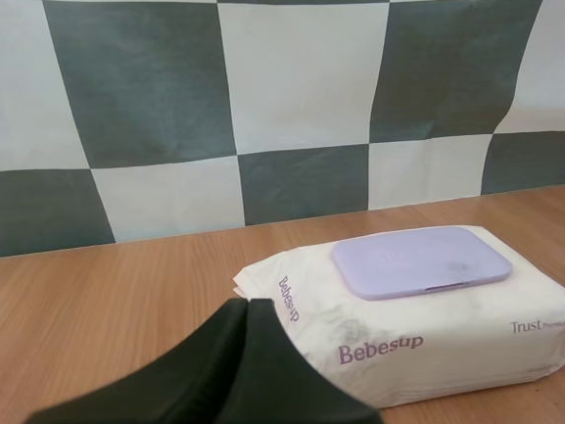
Please report the distance between the lens and the pack located at [431, 321].
1. 459 millimeters
2. 215 millimeters
2. 215 millimeters
What depth would a depth sensor at the camera report for pixel [328, 136]?
1. 898 millimeters
2. 433 millimeters
2. 433 millimeters
What's the camera's distance to pixel [426, 309]?
1. 220 millimeters
2. 367 millimeters
3. 613 millimeters
1. 220 millimeters
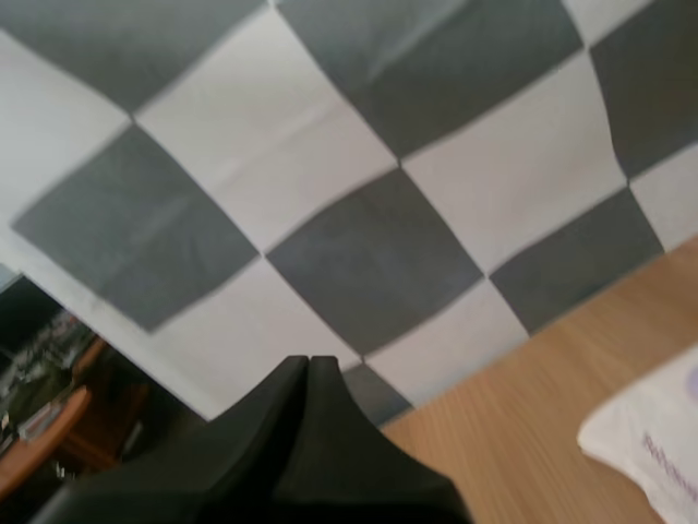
Please report the distance between the lens and the pack located at [654, 442].
1. 520 millimeters
2. 812 millimeters
3. 1270 millimeters
4. 333 millimeters
4. 333 millimeters
What depth would a depth sensor at the camera report for pixel [248, 290]?
1. 841 millimeters
2. 473 millimeters
2. 473 millimeters
What's the camera's distance to pixel [493, 439]?
1. 837 millimeters
2. 431 millimeters
2. 431 millimeters
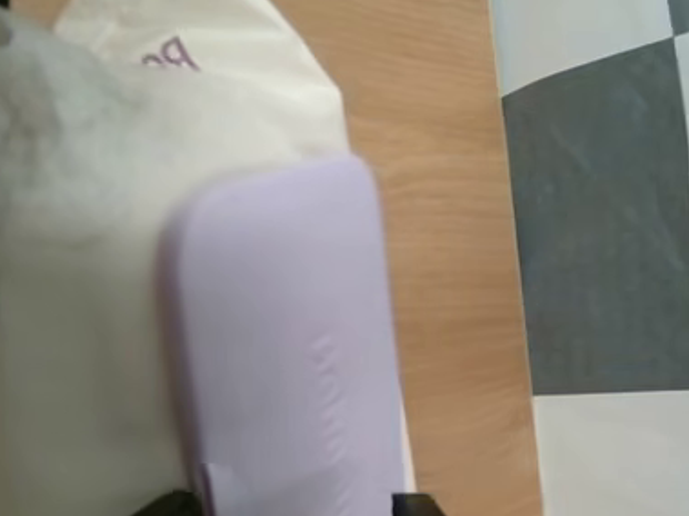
Please report the distance between the lens and pixel [182, 509].
1. 110 millimeters
2. 62 millimeters
1. 110 millimeters
What depth would a depth sensor at the camera report for pixel [408, 93]?
1. 322 millimeters
2. 589 millimeters
1. 322 millimeters
What's the camera's distance to pixel [164, 318]?
1. 232 millimeters
2. 109 millimeters
3. 492 millimeters
2. 109 millimeters
